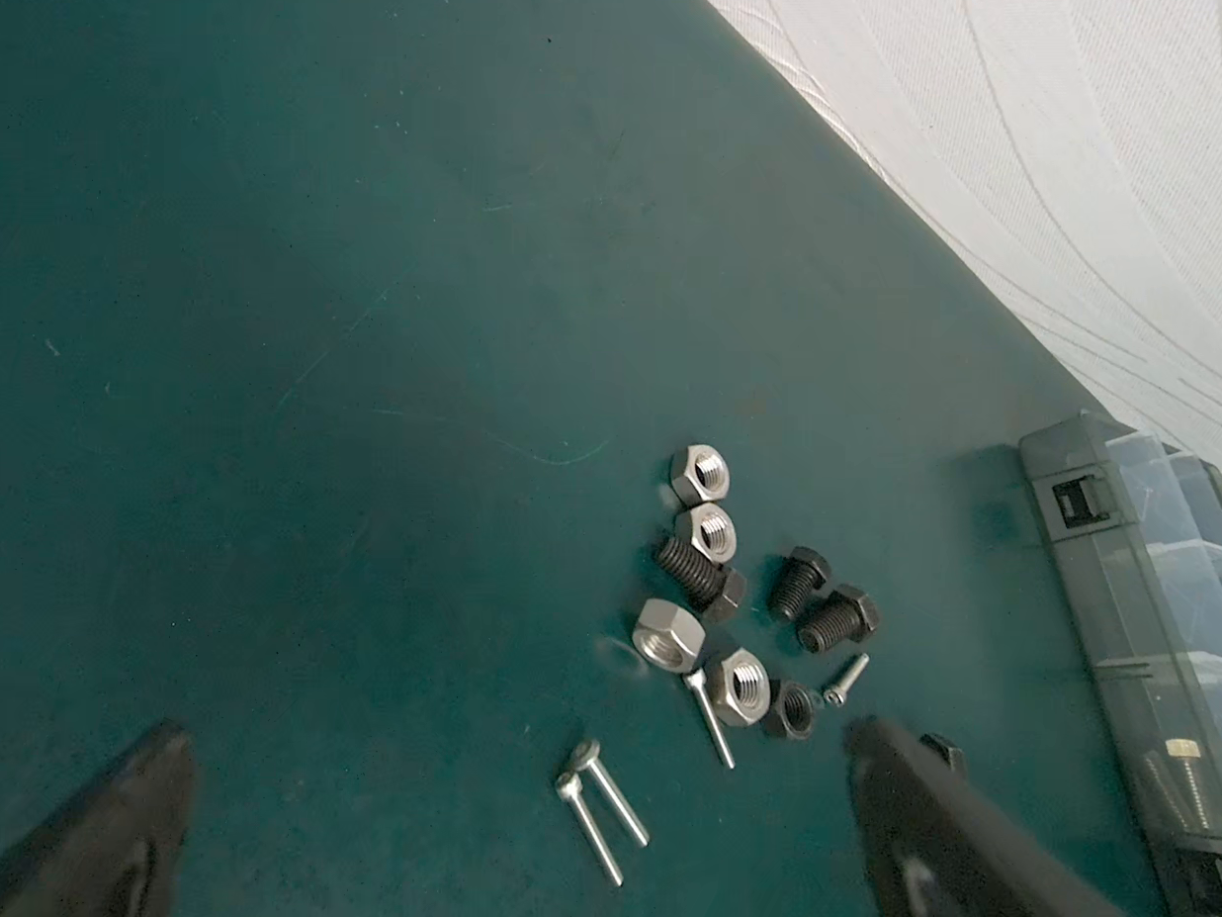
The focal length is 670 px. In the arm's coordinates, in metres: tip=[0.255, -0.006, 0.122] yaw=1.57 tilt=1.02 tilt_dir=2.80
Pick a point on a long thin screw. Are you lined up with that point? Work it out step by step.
Long thin screw: pixel (565, 783)
Where the gripper would land if lowered vertically: (303, 762)
Offset right in the image ≈ 0.085 m
Offset up in the image ≈ -0.007 m
Image right, in the arm's axes = (cos(yaw), sin(yaw)) = (cos(1.57), sin(1.57)) = (0.001, 1.000)
Image up, in the arm's axes = (-sin(yaw), cos(yaw)) = (-1.000, 0.001)
Move = offset right · image right + offset up · image up = 0.085 · (0.001, 1.000) + (-0.007) · (-1.000, 0.001) = (0.007, 0.085) m
Goal = tip + move = (0.255, -0.006) + (0.007, 0.085) = (0.262, 0.079) m
Distance to move = √(0.007² + 0.085²) = 0.085 m
Lined up (within 0.02 m)? 0.085 ≥ 0.02, so no
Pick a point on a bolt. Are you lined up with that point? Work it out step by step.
Bolt: pixel (802, 573)
Where the gripper would land if lowered vertically: (303, 762)
Offset right in the image ≈ 0.208 m
Offset up in the image ≈ 0.068 m
Image right, in the arm's axes = (cos(yaw), sin(yaw)) = (cos(1.57), sin(1.57)) = (0.001, 1.000)
Image up, in the arm's axes = (-sin(yaw), cos(yaw)) = (-1.000, 0.001)
Move = offset right · image right + offset up · image up = 0.208 · (0.001, 1.000) + 0.068 · (-1.000, 0.001) = (-0.068, 0.208) m
Goal = tip + move = (0.255, -0.006) + (-0.068, 0.208) = (0.187, 0.202) m
Distance to move = √((-0.068)² + 0.208²) = 0.219 m
Lined up (within 0.02 m)? 0.219 ≥ 0.02, so no
